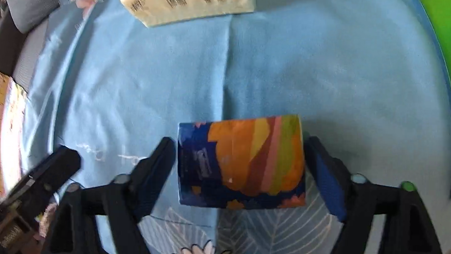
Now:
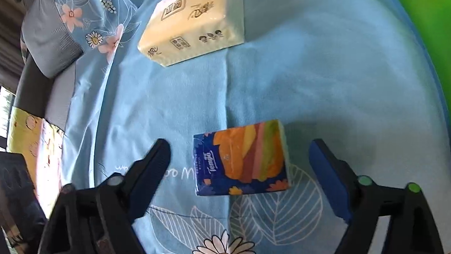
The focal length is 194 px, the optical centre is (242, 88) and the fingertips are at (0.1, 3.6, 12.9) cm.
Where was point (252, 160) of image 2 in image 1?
[261, 166]
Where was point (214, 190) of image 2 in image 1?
[205, 201]
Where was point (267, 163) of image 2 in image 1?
[281, 173]
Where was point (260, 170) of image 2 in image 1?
[271, 181]
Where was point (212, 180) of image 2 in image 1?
[203, 189]
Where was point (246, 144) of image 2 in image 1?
[255, 144]
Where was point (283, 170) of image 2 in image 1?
[301, 183]
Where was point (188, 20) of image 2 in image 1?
out of view
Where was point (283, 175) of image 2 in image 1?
[301, 189]
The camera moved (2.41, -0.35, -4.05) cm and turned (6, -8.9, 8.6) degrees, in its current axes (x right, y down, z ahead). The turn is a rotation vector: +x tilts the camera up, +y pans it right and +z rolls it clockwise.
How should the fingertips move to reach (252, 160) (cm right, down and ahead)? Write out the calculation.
In image 1: (261, 166)
Lens distortion: small
Corrected for the turn = (261, 166) rotated by (-6, 8.9, -8.6) degrees = (308, 187)
Disparity in x = 308 - 252 = 56 px
Pixels from centre = 308 - 242 = 66 px
Depth = (focal length * move right - pixels from centre * move ahead) / disparity = (194 * 2.41 - 66 * (-4.05)) / 56 = (467.54 - (-267.3)) / 56 = 734.84 / 56 = 13.1 cm
Right of the camera: about 0.7 cm
Down from the camera: about 5.1 cm
Offset = (right, down, depth) - fingertips = (0.7, 5.1, 13.1) - (0.1, 3.6, 12.9) = (0.6, 1.5, 0.2) cm
If I closed now, would that point be between the fingertips? maybe
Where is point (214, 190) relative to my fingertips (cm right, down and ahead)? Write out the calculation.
In image 1: (205, 201)
Lens distortion: large, but it has little effect on this depth
Corrected for the turn = (205, 201) rotated by (-6, 8.9, -8.6) degrees = (254, 231)
Disparity in y = 231 - 190 = 41 px
Pixels from centre = 231 - 88 = 143 px
Depth = (focal length * move down - pixels from centre * move ahead) / disparity = (194 * (-0.35) - 143 * (-4.05)) / 41 = (-67.9 - (-579.15)) / 41 = 511.25 / 41 = 12.5 cm
Right of the camera: about -2.0 cm
Down from the camera: about 7.4 cm
Offset = (right, down, depth) - fingertips = (-2.0, 7.4, 12.5) - (0.1, 3.6, 12.9) = (-2.1, 3.8, -0.4) cm
If I closed now, would that point be between the fingertips? no
